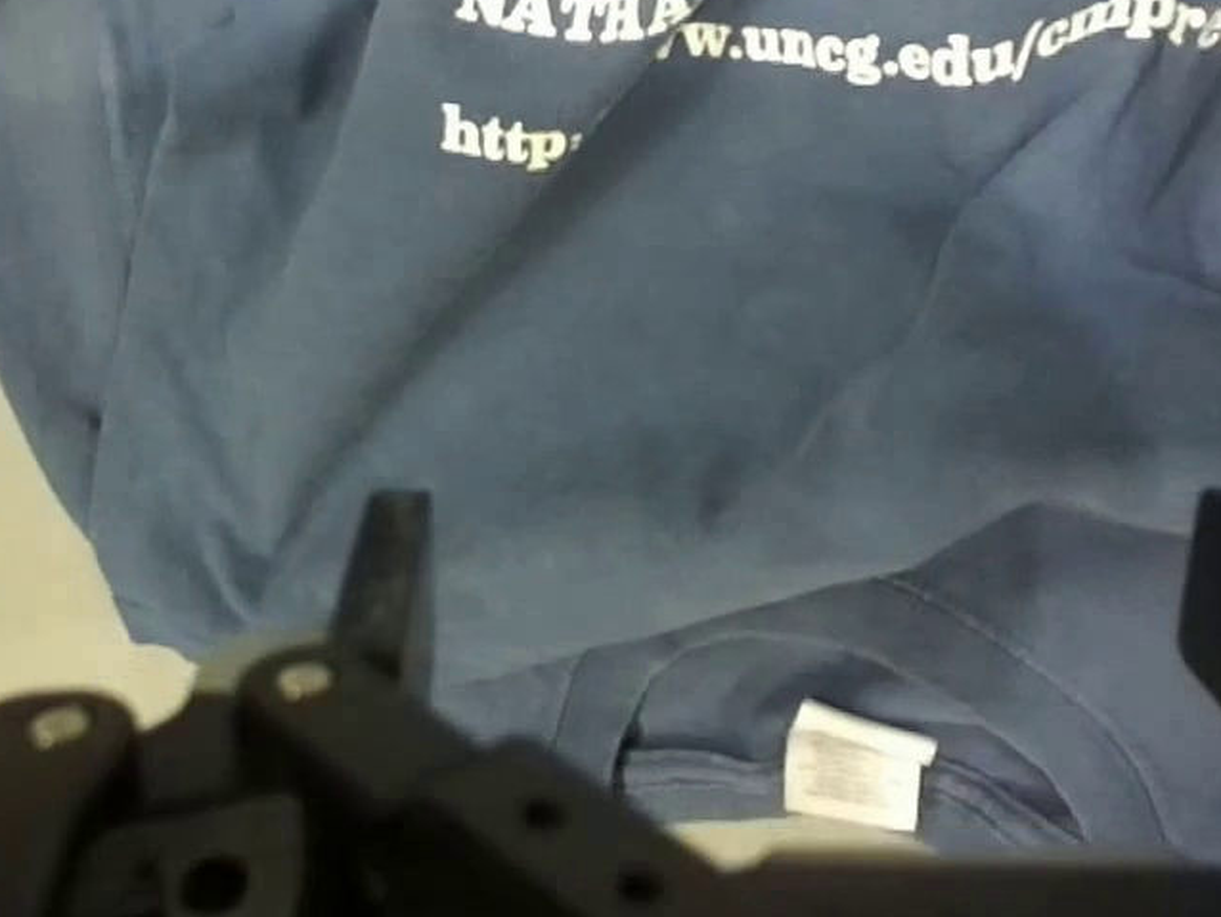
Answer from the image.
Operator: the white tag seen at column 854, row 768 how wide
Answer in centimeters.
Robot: It measures about 3.5 centimeters.
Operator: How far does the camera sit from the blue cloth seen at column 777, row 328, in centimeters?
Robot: I'd say 32.6 centimeters.
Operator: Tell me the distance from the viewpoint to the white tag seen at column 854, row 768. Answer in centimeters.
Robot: 36.9 centimeters, roughly.
